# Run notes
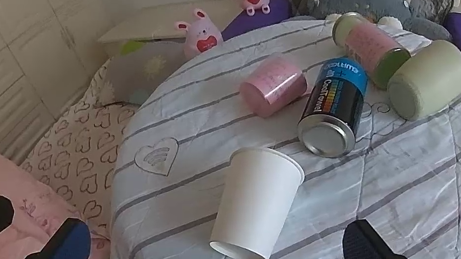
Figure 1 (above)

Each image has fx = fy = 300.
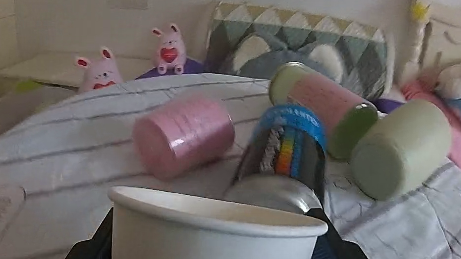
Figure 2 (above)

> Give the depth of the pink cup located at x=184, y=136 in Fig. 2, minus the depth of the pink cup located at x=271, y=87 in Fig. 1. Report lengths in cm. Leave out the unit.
-13.0
